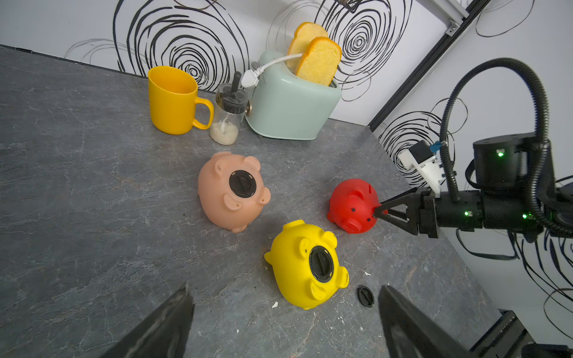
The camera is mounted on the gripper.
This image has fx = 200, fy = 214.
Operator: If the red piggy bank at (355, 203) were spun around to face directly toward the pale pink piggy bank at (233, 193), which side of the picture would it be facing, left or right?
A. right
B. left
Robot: B.
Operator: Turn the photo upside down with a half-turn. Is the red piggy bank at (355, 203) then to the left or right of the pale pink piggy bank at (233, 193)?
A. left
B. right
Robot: A.
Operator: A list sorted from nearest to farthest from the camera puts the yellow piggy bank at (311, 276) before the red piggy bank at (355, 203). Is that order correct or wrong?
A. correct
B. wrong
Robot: A.
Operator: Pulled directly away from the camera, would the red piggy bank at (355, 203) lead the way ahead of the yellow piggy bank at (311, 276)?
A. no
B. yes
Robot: B.
